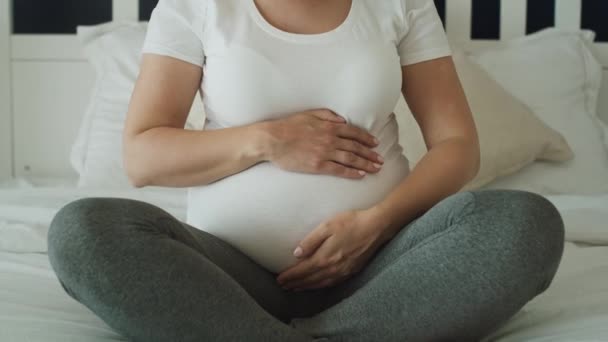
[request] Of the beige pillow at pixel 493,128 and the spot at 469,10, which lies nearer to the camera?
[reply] From the camera's viewpoint, the closer of the beige pillow at pixel 493,128 and the spot at 469,10 is the beige pillow at pixel 493,128.
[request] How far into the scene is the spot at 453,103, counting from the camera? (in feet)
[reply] In this image, the depth of the spot at 453,103 is roughly 6.2 ft.
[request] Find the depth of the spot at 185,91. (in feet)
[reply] The camera's distance to the spot at 185,91 comes out to 6.0 ft.
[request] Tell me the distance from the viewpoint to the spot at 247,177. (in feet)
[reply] The spot at 247,177 sits 5.8 ft from the camera.
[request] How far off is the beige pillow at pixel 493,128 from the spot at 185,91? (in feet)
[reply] Straight-line distance, the spot at 185,91 to the beige pillow at pixel 493,128: 2.9 ft.
